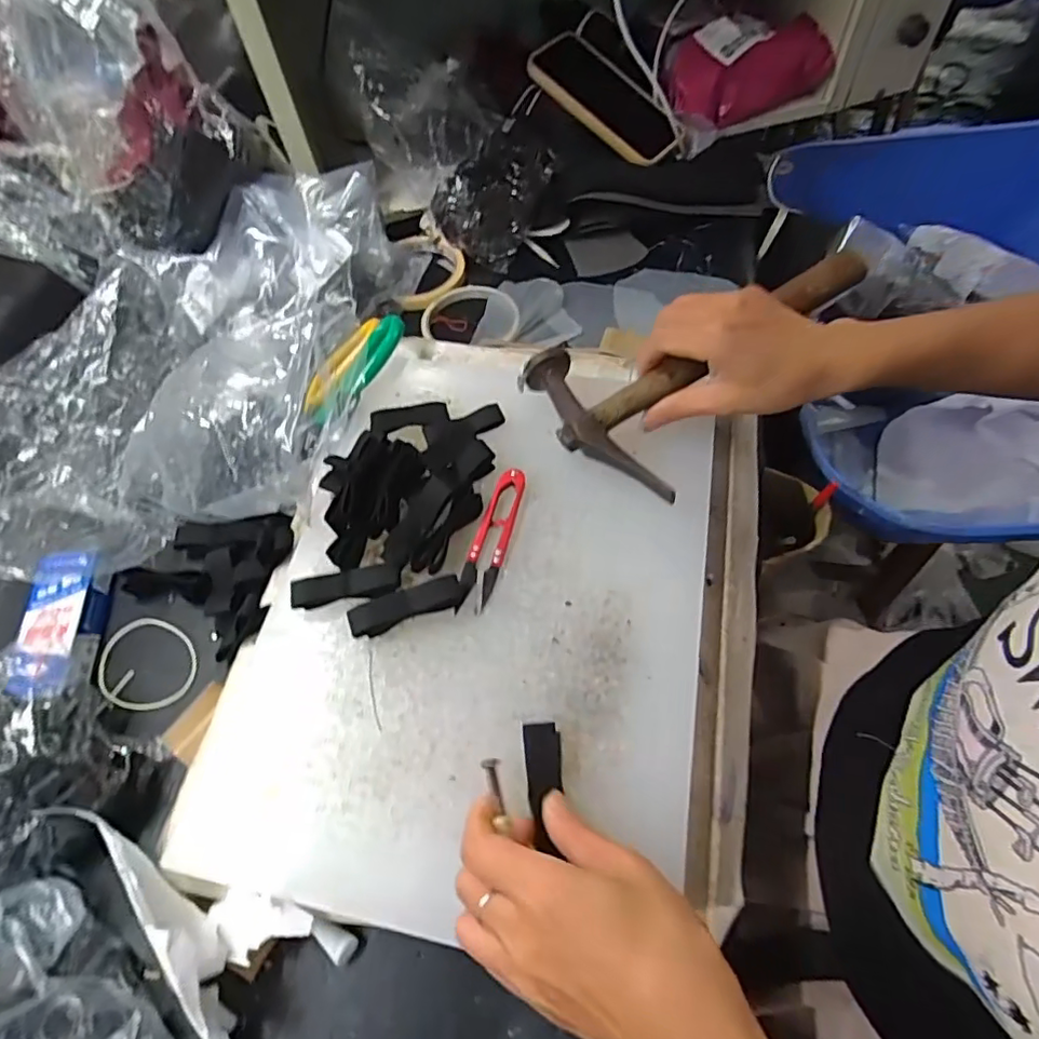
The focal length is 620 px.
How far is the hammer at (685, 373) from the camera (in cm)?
41.4
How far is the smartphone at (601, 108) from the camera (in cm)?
62.2
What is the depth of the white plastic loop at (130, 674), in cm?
41.8
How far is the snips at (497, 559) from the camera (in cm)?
39.4
